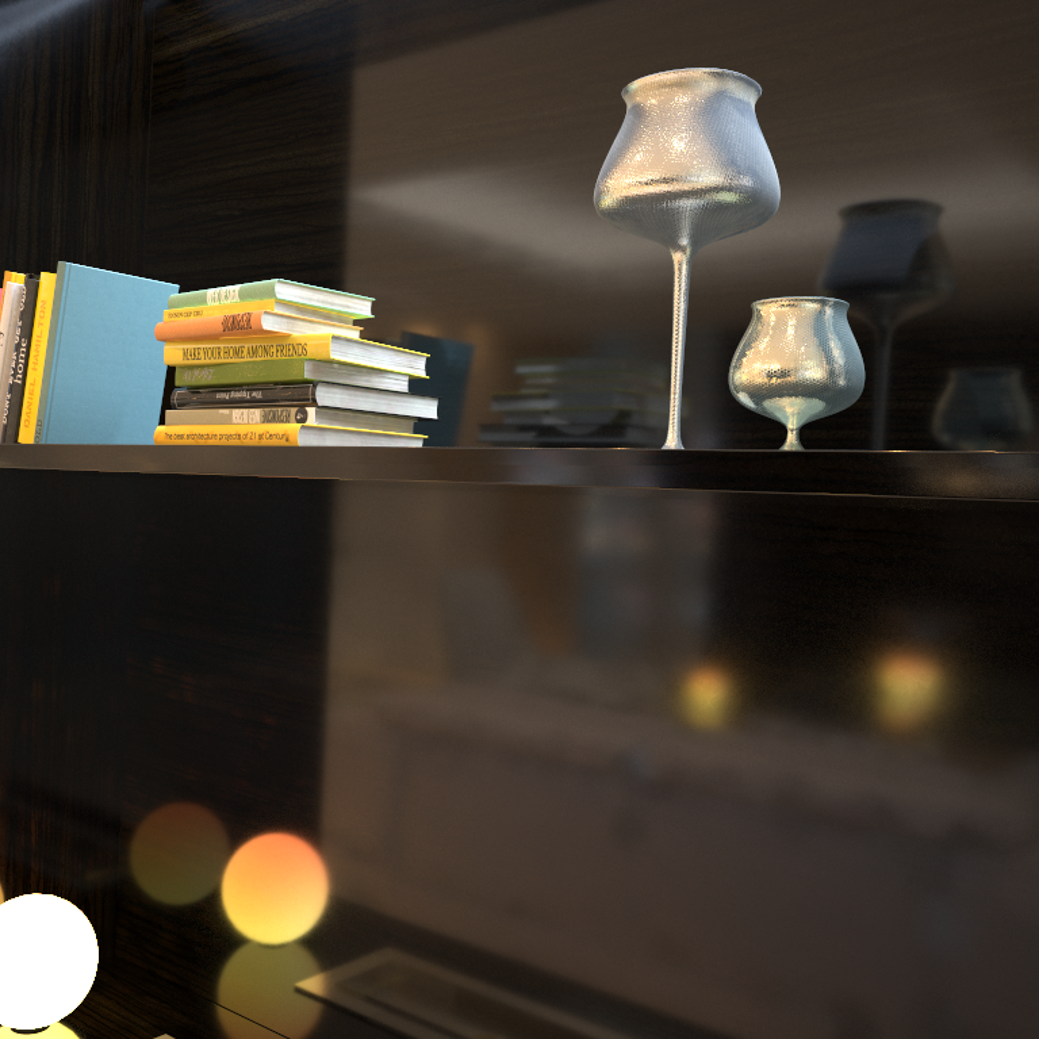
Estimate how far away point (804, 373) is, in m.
1.074
